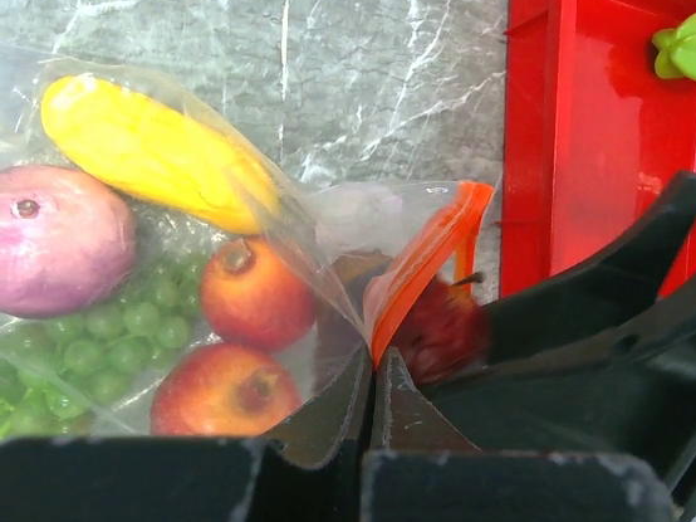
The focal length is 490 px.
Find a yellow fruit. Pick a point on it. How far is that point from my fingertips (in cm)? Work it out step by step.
Where the fingertips would meet: at (380, 356), depth ≈ 14.9 cm
Yellow fruit: at (132, 142), depth ≈ 23.3 cm
Ahead = object depth - fingertip depth = 23.3 - 14.9 = 8.4 cm
Right of the fingertips ≈ -12.2 cm
Down from the fingertips ≈ -9.2 cm
Distance = sqrt(ahead^2 + right^2 + down^2) = sqrt(8.4^2 + (-12.2)^2 + (-9.2)^2) = 17.4 cm
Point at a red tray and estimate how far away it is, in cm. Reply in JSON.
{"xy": [598, 131], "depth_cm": 44.2}
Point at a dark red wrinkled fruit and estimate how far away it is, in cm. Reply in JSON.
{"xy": [442, 337], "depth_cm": 17.2}
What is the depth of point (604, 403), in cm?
13.7
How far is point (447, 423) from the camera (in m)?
0.09
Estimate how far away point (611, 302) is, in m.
0.19
